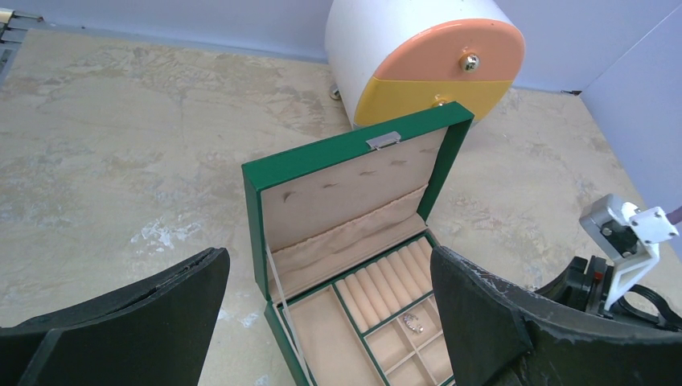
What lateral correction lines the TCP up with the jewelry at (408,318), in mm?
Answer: 80 millimetres right.
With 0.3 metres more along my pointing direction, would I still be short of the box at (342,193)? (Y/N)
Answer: N.
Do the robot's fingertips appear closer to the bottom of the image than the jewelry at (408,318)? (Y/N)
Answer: N.
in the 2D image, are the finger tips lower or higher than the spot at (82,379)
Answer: Higher.
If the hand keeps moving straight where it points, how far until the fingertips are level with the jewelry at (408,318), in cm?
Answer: 8.5 centimetres.
